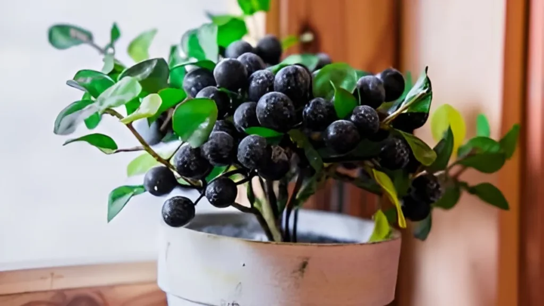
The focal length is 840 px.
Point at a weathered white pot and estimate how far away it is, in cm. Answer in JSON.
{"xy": [277, 265], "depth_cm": 48.2}
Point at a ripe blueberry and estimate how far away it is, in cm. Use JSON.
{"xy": [293, 84], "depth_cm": 47.5}
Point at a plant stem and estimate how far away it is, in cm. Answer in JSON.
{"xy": [146, 145], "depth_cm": 47.8}
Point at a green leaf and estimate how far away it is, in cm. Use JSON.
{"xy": [390, 194], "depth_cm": 49.9}
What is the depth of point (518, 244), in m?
0.576
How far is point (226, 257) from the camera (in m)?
0.488
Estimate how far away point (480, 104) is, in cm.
60.3
